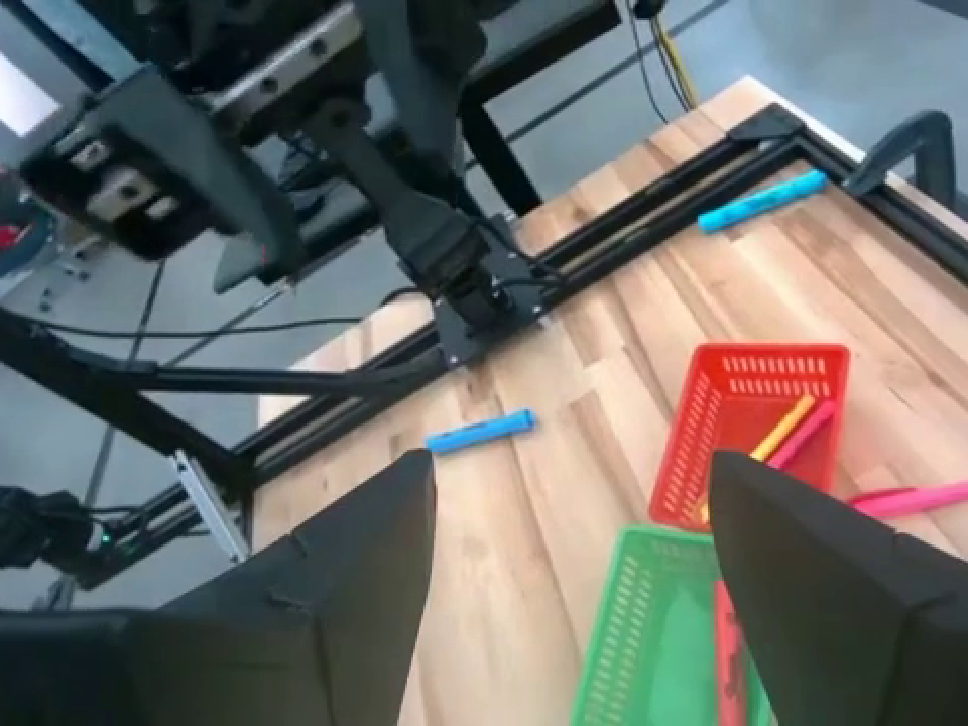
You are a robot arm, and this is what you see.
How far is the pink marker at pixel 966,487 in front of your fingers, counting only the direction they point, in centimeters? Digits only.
26.6
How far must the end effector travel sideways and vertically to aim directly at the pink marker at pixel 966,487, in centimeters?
right: 28.0 / down: 16.2
